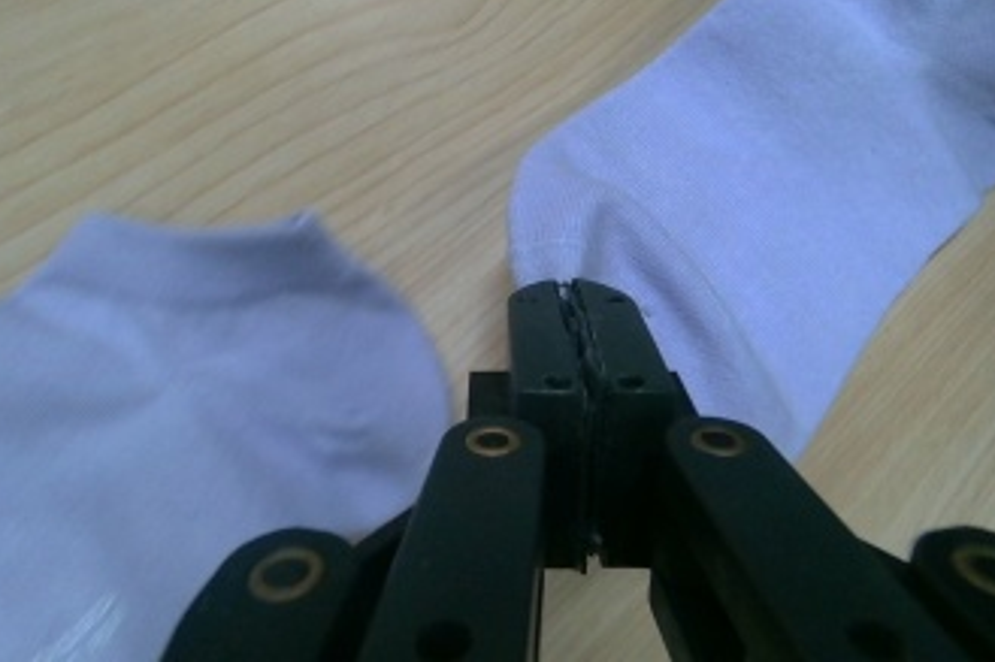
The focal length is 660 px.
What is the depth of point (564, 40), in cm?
18.7
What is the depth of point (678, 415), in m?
0.08
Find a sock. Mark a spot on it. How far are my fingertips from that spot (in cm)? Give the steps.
Where the fingertips would meet: at (552, 343), depth ≈ 11.4 cm
Sock: at (760, 185), depth ≈ 17.0 cm
Forward = object depth − fingertip depth = 17.0 − 11.4 = 5.6 cm
Right of the fingertips ≈ 5.9 cm
Down from the fingertips ≈ -3.7 cm
Total distance = √(forward² + right² + down²) = √(5.6² + 5.9² + (-3.7)²) = 8.9 cm
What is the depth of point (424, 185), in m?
0.17
